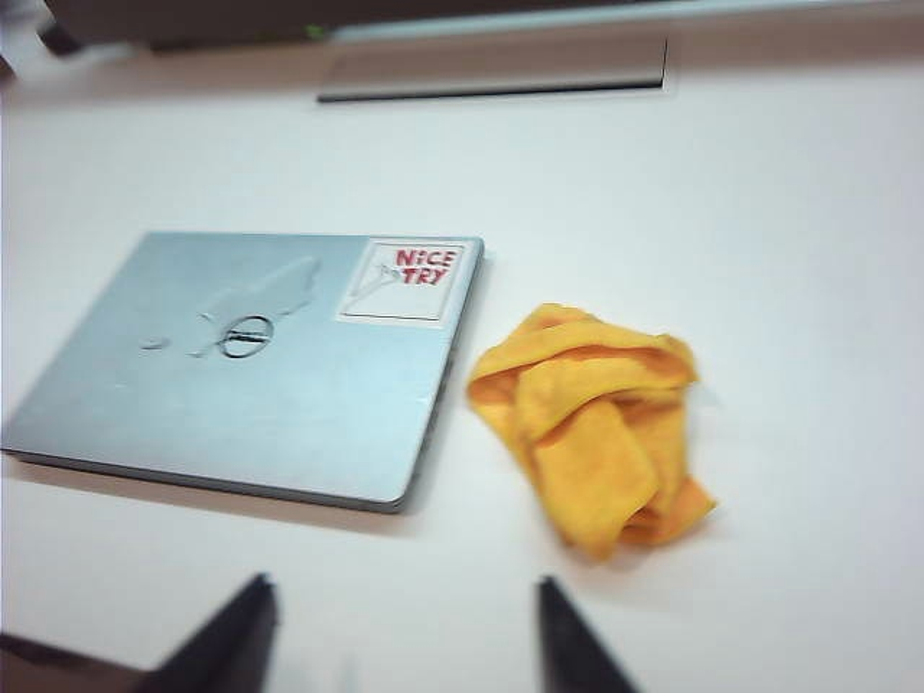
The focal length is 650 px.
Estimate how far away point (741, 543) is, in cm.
35.5
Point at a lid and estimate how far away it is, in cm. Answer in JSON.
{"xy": [217, 391], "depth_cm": 46.7}
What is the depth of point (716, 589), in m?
0.34
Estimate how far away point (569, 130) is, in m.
0.61
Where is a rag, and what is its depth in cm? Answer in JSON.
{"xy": [598, 428], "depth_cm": 37.6}
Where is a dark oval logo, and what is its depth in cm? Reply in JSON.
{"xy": [247, 337], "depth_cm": 49.5}
